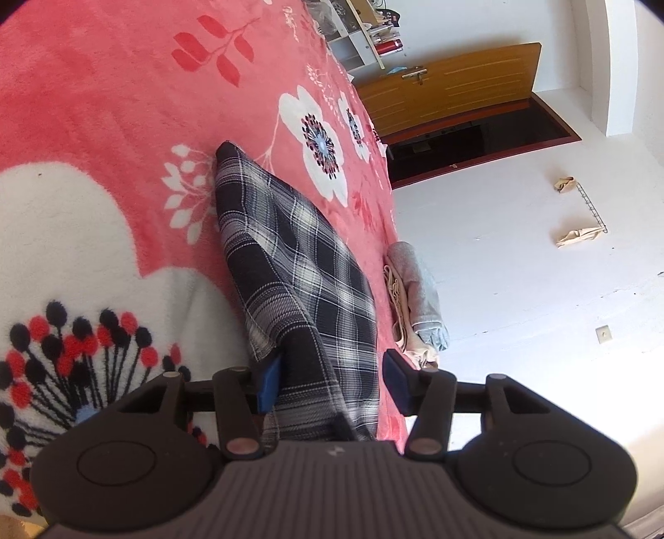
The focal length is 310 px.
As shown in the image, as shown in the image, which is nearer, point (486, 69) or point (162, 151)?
point (162, 151)

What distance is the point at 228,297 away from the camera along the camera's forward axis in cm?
20.6

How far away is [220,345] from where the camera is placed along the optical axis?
0.186m

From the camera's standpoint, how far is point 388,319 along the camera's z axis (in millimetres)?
620

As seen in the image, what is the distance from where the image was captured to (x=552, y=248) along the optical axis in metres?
1.474

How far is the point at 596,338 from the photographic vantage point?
45.47 inches

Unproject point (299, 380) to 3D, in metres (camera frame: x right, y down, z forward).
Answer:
(-0.016, 0.044, 0.136)

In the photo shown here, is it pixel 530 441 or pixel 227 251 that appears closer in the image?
pixel 530 441

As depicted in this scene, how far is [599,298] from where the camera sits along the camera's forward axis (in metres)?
1.224

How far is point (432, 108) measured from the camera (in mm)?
2295

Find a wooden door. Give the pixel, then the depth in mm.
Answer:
[448,86], 2016 mm

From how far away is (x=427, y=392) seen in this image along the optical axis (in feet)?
0.280

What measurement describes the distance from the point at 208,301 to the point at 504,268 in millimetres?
1750

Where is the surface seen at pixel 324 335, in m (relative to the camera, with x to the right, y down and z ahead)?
(-0.008, 0.042, 0.257)

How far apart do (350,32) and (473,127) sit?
185.6 centimetres

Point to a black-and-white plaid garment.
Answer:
(299, 282)

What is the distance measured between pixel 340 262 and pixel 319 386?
0.621ft

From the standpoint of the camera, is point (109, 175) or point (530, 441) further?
point (109, 175)

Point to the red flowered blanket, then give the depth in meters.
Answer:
[124,103], 0.141 meters

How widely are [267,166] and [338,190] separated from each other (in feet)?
0.777
